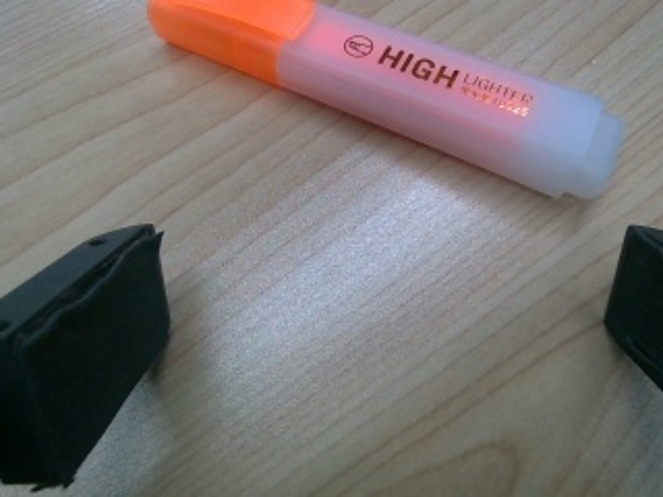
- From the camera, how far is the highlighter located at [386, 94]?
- 10.3 cm
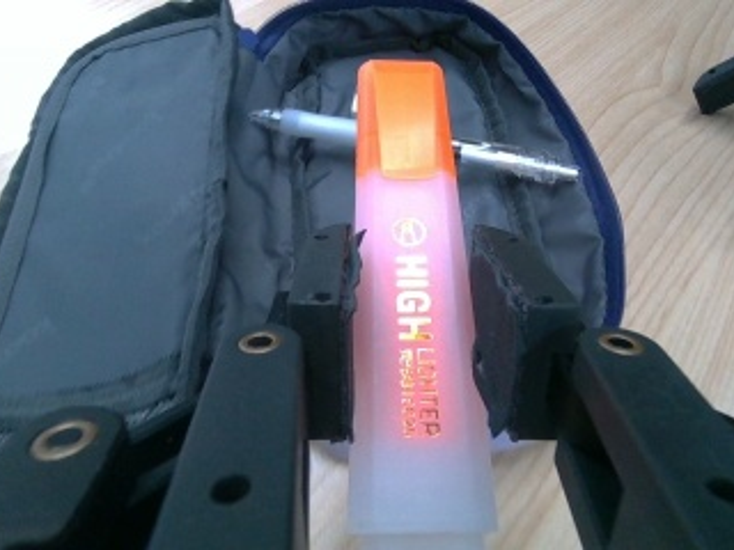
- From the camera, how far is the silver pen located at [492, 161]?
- 21.5 cm
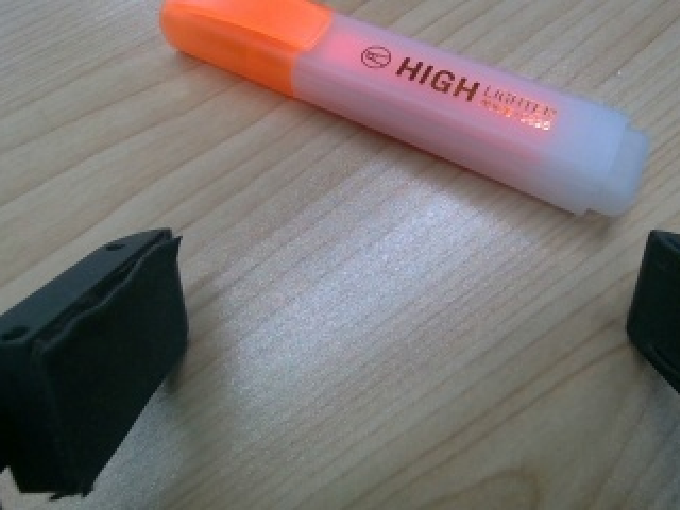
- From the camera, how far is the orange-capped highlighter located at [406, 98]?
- 10.2 cm
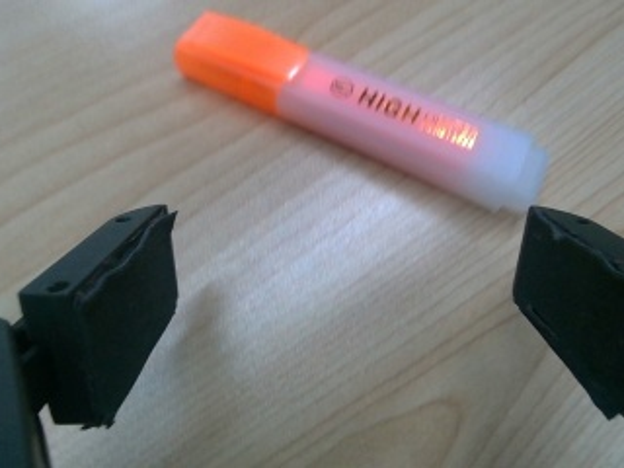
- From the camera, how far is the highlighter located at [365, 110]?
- 12.5 cm
